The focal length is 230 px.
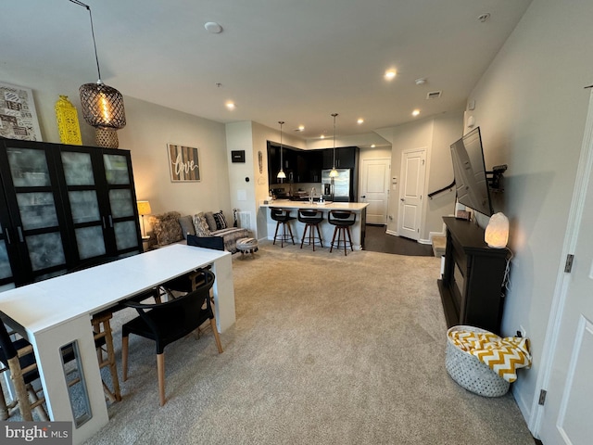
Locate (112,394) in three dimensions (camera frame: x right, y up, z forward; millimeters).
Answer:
(-1289, -1205, 1631)

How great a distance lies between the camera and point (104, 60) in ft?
8.37

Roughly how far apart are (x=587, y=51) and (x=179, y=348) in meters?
3.44

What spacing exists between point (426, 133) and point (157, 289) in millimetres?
5783

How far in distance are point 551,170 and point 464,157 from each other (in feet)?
3.24

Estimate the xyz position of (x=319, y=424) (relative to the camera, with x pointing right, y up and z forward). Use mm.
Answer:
(143, -1268, 1464)

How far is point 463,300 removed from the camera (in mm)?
2021

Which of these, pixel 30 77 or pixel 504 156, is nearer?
pixel 504 156

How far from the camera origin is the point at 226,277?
2303 millimetres

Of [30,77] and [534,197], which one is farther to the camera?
[30,77]

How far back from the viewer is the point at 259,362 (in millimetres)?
1973

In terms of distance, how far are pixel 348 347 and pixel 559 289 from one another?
152 centimetres

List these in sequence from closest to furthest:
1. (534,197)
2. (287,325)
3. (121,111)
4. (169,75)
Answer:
(534,197) → (121,111) → (287,325) → (169,75)

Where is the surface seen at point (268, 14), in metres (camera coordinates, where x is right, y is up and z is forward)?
(-0.23, 1.69, 1.89)

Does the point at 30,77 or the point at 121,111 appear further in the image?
the point at 30,77

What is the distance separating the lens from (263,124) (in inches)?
220

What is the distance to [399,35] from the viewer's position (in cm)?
218

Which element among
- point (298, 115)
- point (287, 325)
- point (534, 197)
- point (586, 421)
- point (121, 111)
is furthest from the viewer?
point (298, 115)

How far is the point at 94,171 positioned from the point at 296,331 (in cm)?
317

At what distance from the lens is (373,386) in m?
1.74

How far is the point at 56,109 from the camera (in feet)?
9.00

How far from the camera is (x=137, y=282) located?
66.6 inches

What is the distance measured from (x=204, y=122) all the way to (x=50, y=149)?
286 centimetres
